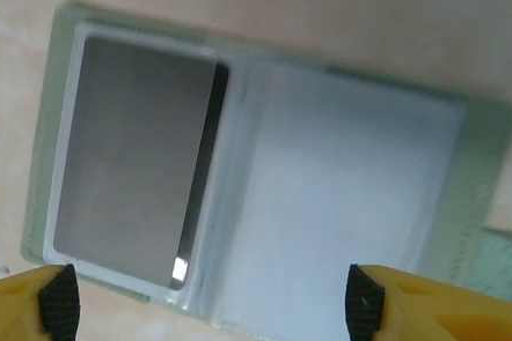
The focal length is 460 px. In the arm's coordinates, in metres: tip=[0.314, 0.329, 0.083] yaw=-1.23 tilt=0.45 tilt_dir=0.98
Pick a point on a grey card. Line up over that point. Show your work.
Grey card: pixel (134, 158)
Where the gripper would land: (263, 202)
Error right in the picture ≈ -0.046 m
Error up in the picture ≈ 0.013 m
Picture right, in the arm's axes = (cos(yaw), sin(yaw)) = (cos(-1.23), sin(-1.23)) = (0.334, -0.942)
Picture up, in the arm's axes = (-sin(yaw), cos(yaw)) = (0.942, 0.334)
Move = error right × picture right + error up × picture up = -0.046 × (0.334, -0.942) + 0.013 × (0.942, 0.334) = (-0.003, 0.048) m
New position = tip + move = (0.314, 0.329) + (-0.003, 0.048) = (0.311, 0.377) m
Distance to move = √((-0.003)² + 0.048²) = 0.048 m
Lined up before moving (within 0.02 m)? 0.048 ≥ 0.02, so no
